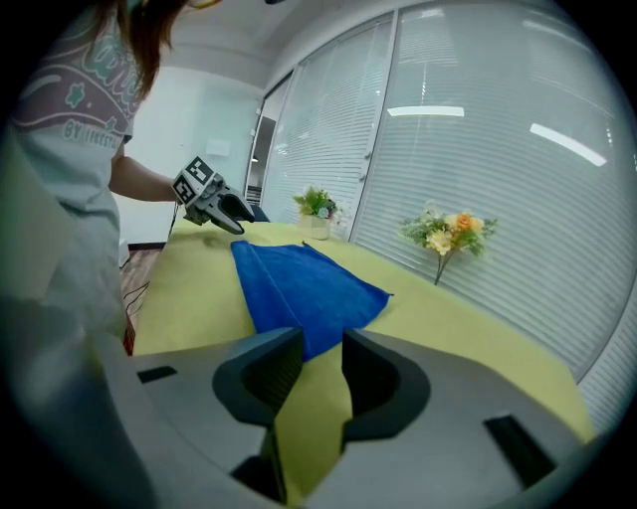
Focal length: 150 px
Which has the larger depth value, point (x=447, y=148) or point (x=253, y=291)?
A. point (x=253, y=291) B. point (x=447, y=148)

B

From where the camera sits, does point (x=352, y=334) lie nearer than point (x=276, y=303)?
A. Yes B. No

A

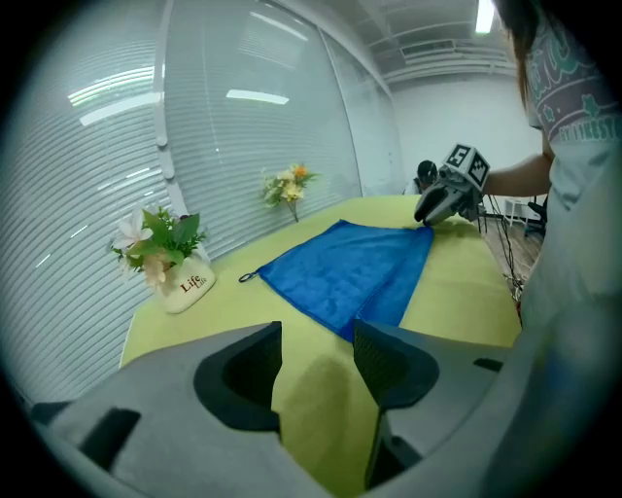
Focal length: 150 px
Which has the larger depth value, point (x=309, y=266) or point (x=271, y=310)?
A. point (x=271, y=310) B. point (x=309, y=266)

B

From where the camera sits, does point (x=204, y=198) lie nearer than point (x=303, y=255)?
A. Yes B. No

B

